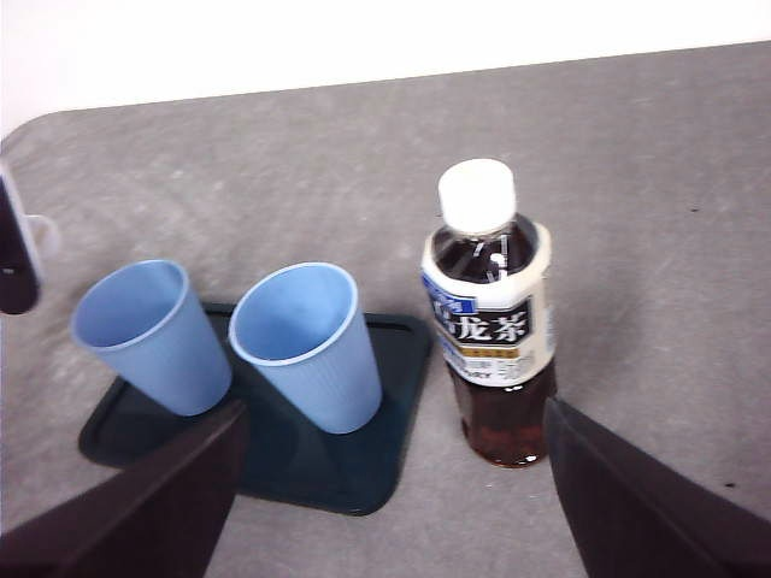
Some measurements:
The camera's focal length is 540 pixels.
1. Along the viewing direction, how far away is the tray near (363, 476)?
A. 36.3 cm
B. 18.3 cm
A
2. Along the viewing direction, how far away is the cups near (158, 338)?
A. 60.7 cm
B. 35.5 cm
B
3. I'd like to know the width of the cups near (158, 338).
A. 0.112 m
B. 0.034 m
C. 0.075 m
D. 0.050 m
C
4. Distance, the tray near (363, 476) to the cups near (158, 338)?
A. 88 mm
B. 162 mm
B
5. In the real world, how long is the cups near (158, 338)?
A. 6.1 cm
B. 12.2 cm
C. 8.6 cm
B
